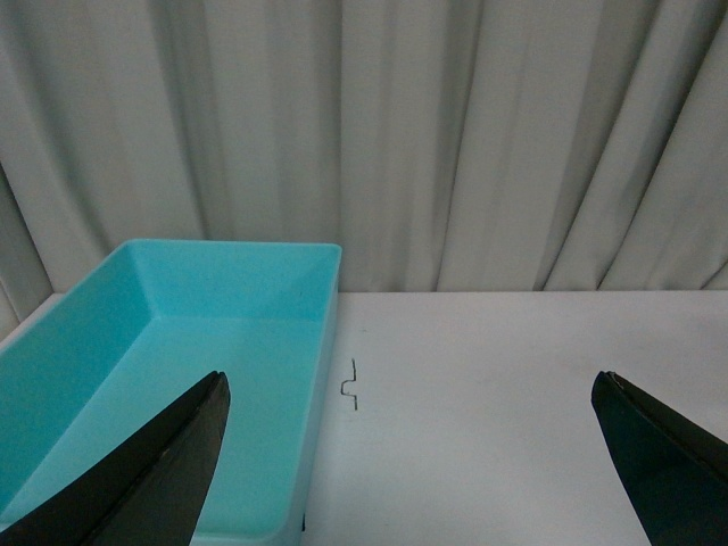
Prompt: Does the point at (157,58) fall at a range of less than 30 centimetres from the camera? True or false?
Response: false

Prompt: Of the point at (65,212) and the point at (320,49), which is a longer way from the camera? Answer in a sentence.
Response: In terms of distance to the camera, between the point at (65,212) and the point at (320,49) the larger belongs to the point at (65,212).

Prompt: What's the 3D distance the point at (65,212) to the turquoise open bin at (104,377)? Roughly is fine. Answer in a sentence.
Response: Between the point at (65,212) and the turquoise open bin at (104,377), the distance is 21 centimetres.

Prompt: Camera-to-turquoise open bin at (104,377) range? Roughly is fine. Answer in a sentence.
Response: The camera depth at the turquoise open bin at (104,377) is 46 centimetres.

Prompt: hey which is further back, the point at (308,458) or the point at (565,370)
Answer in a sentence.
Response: Between the point at (308,458) and the point at (565,370), the greater distance from the camera belongs to the point at (565,370).

